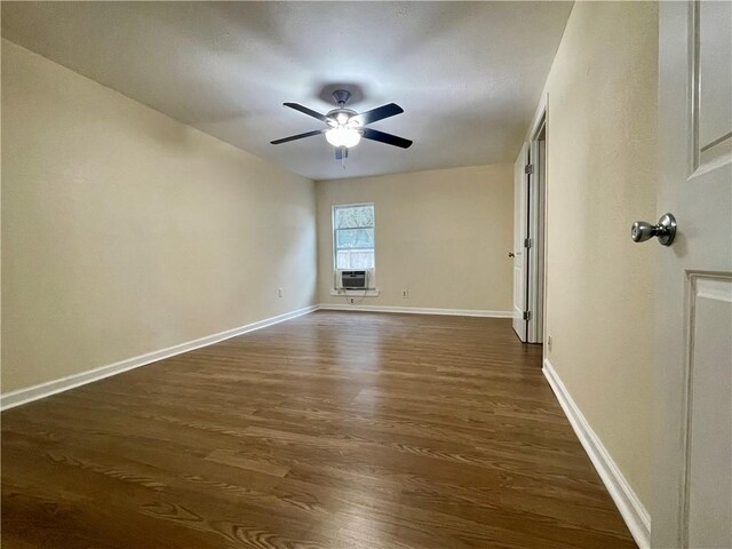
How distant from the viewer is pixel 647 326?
93cm

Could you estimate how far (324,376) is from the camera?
2416 mm

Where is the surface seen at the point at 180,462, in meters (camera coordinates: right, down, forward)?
(-0.83, 0.84, 1.39)

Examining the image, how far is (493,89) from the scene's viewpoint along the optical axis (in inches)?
102

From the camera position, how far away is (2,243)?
1933mm

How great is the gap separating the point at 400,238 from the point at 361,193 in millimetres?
1051

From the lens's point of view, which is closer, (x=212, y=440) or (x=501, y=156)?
(x=212, y=440)

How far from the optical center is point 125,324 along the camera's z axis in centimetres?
264

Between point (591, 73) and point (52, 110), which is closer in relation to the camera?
point (591, 73)

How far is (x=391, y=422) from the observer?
1.69 meters

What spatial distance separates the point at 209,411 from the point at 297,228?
368cm

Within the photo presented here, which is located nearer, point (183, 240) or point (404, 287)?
point (183, 240)

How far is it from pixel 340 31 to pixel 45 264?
8.18 feet

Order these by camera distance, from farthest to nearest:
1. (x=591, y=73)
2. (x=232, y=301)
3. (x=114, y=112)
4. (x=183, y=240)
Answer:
(x=232, y=301), (x=183, y=240), (x=114, y=112), (x=591, y=73)

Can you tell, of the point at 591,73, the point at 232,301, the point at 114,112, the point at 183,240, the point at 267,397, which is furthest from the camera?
the point at 232,301

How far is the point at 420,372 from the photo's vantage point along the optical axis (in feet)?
8.09

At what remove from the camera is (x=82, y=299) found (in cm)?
236

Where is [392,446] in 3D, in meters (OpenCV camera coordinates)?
(0.13, 0.82, 1.48)

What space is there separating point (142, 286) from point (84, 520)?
212 centimetres

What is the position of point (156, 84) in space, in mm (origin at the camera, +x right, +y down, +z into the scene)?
(-1656, -1502, 2457)

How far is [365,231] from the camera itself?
18.2 feet

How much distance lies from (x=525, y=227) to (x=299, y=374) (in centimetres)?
266

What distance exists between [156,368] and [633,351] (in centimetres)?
319
